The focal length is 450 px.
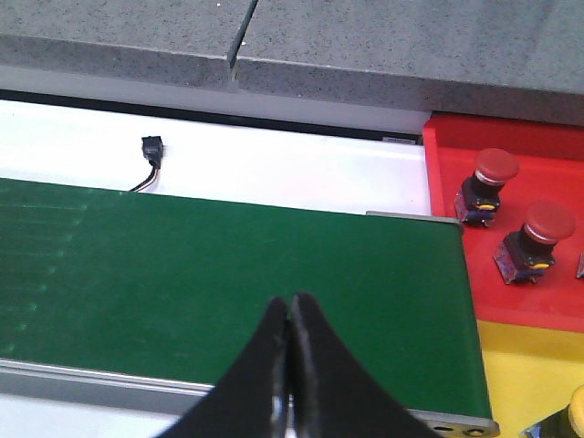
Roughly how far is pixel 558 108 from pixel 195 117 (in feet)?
1.291

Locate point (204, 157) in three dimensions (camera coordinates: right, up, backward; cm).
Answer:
(-9.5, 5.7, -50.4)

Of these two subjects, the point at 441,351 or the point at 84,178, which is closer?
the point at 441,351

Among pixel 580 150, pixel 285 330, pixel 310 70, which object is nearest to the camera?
pixel 285 330

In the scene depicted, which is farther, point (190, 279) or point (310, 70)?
point (310, 70)

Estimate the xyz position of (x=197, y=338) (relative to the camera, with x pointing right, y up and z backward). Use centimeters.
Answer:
(-6.0, -8.5, -29.6)

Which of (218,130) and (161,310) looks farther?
(218,130)

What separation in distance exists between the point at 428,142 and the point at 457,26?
14.9 cm

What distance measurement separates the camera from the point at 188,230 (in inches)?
13.79

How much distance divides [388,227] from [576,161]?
0.295 metres

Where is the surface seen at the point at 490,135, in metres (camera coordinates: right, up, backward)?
(0.222, 0.080, -0.498)

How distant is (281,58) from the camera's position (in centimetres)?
46.2

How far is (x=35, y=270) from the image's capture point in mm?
324

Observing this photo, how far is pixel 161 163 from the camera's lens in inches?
19.40

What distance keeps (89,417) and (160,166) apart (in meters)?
0.254

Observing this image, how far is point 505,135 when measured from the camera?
1.626 ft

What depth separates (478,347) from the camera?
29.9 centimetres

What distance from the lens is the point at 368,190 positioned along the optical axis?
1.571 feet

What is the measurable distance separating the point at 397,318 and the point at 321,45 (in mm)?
306

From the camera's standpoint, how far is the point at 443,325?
0.307 metres

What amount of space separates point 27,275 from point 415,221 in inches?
11.51

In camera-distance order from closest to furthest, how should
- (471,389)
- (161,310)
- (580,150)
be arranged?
(471,389) < (161,310) < (580,150)

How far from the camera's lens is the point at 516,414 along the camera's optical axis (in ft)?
1.095
